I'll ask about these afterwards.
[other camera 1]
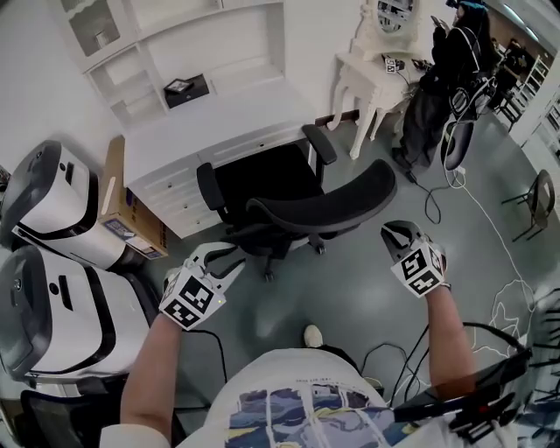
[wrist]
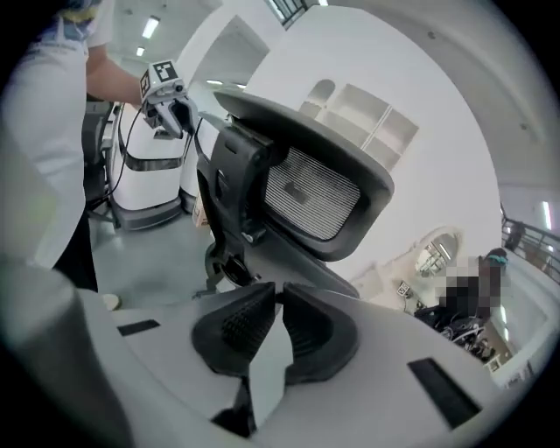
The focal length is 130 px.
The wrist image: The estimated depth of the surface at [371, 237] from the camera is 1116 mm.
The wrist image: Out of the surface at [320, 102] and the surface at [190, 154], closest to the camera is the surface at [320, 102].
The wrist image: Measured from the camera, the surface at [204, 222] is 1277 mm away.
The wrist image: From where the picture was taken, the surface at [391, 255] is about 1091 mm away.
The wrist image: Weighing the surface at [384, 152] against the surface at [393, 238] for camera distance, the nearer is the surface at [384, 152].
